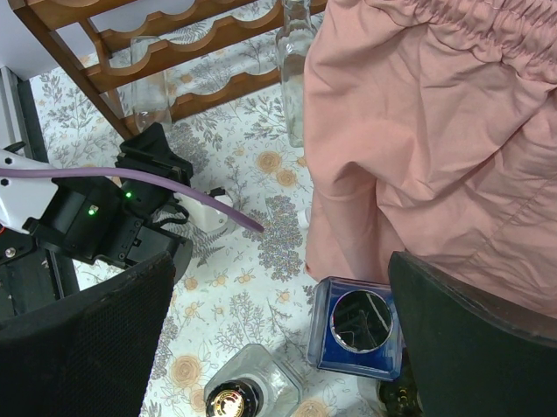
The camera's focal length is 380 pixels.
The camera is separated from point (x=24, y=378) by 6.4 centimetres.
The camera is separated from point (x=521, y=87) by 20.9 centimetres.
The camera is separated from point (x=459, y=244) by 34.5 centimetres.
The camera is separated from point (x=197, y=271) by 54.9 centimetres.
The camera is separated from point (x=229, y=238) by 56.4 centimetres.
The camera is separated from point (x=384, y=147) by 28.6 centimetres.
